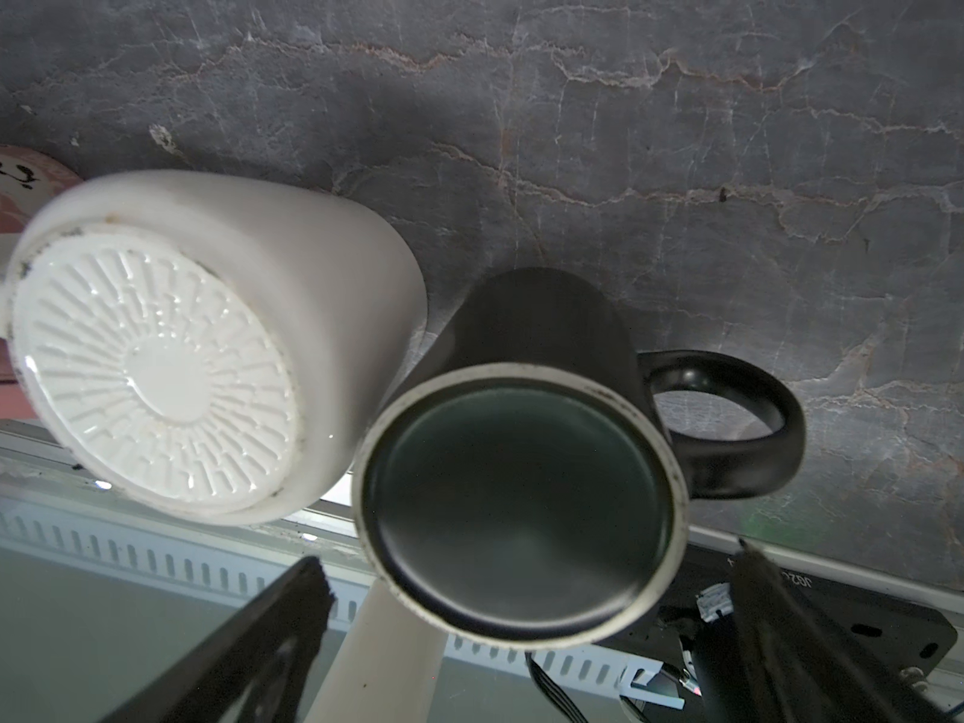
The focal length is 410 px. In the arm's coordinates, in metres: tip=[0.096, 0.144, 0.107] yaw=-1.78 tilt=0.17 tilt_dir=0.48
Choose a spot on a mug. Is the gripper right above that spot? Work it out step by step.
Mug: at (205, 309)
Going straight down, the gripper lands at: (546, 387)
Error right in the image: about -0.074 m
Error up in the image: about 0.055 m
Image right, in the arm's axes = (cos(yaw), sin(yaw)) = (cos(-1.78), sin(-1.78)) = (-0.208, -0.978)
Image up, in the arm's axes = (-sin(yaw), cos(yaw)) = (0.978, -0.208)
Move = error right * image right + error up * image up = -0.074 * (-0.208, -0.978) + 0.055 * (0.978, -0.208) = (0.069, 0.061) m
Goal = tip + move = (0.096, 0.144) + (0.069, 0.061) = (0.165, 0.205) m
Distance to move = sqrt(0.069^2 + 0.061^2) = 0.092 m
Lined up (within 0.02 m)? 0.092 >= 0.02, so no
